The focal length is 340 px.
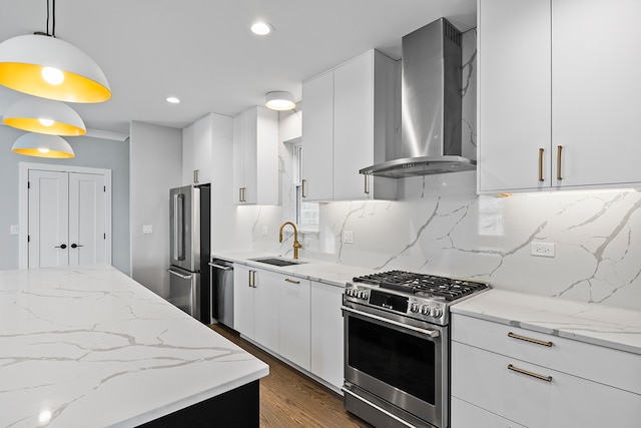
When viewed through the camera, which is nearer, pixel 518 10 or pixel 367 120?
pixel 518 10

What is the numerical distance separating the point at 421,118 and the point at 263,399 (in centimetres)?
223

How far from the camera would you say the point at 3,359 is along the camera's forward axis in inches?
39.4

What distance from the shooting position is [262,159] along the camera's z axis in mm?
3746

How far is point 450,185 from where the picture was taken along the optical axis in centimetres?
236

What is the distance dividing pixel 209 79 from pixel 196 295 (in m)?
2.36

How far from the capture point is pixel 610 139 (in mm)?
1460

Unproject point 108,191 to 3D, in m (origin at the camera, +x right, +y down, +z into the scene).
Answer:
(-3.16, -0.33, 5.04)

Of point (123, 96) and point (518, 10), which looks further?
point (123, 96)

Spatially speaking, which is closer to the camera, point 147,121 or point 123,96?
point 123,96

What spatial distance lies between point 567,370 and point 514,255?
2.65ft

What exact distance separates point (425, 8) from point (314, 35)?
72 cm

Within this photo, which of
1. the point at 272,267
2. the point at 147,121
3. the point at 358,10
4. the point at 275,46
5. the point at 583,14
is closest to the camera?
the point at 583,14

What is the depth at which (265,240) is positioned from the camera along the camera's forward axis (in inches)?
162

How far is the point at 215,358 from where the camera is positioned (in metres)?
1.00

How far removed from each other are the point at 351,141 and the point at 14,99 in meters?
3.64

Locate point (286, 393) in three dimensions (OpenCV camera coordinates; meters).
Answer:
(-0.25, 1.33, 2.50)

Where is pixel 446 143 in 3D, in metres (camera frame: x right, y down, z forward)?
(0.79, -0.44, 2.12)

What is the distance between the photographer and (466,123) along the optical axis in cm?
228

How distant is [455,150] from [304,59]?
1.36m

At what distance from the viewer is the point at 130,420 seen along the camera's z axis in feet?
2.32

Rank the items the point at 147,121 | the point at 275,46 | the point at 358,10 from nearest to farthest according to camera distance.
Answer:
the point at 358,10 → the point at 275,46 → the point at 147,121

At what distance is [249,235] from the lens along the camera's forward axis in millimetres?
4371
